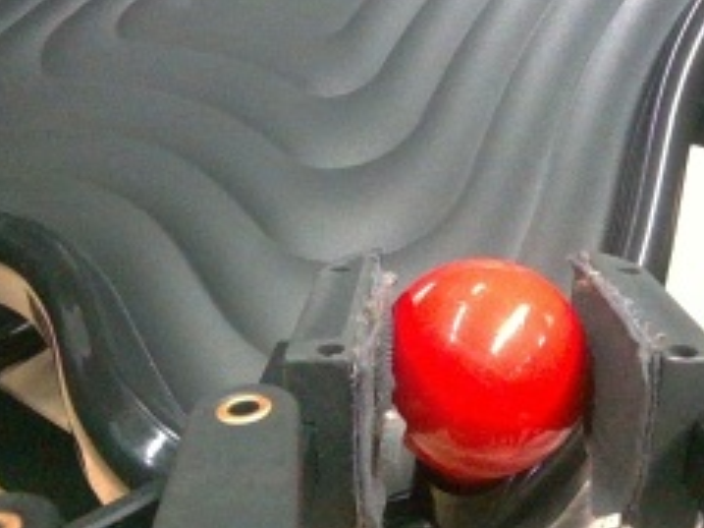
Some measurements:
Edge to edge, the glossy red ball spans 0.03 m.
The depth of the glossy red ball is 0.09 m.
